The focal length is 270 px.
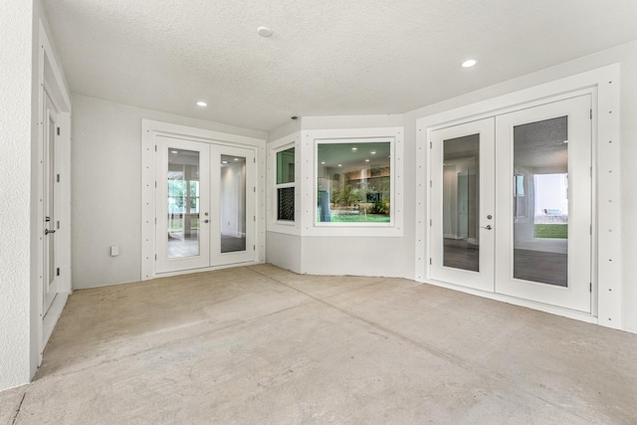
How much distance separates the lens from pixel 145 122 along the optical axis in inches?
170

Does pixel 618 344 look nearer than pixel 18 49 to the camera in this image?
No

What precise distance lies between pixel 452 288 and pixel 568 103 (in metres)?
2.61

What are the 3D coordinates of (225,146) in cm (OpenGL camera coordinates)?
(-180, 127, -523)

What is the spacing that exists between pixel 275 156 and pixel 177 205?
204 cm

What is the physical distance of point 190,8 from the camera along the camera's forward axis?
2.17 metres

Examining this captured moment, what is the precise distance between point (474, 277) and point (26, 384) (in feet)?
14.8

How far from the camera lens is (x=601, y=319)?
2.73 m

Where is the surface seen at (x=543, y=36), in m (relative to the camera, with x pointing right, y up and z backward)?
(2.08, 1.62, -2.49)

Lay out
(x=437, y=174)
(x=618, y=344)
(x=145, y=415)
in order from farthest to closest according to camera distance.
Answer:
(x=437, y=174), (x=618, y=344), (x=145, y=415)

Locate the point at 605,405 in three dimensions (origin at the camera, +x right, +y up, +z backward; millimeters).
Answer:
(1750, -1177, -1646)

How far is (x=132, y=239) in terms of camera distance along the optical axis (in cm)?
428

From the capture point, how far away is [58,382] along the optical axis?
1818mm

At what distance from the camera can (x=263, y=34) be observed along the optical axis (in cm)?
247

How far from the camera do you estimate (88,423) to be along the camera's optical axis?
1479 millimetres

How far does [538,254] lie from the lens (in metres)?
3.20

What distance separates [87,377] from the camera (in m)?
1.88

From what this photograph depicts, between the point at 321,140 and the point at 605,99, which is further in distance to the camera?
the point at 321,140

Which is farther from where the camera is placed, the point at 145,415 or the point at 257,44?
the point at 257,44

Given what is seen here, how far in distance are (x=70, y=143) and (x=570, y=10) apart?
568 cm

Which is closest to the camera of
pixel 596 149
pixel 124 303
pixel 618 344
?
pixel 618 344

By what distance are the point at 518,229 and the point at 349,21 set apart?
3.04m

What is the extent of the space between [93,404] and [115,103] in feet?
13.6
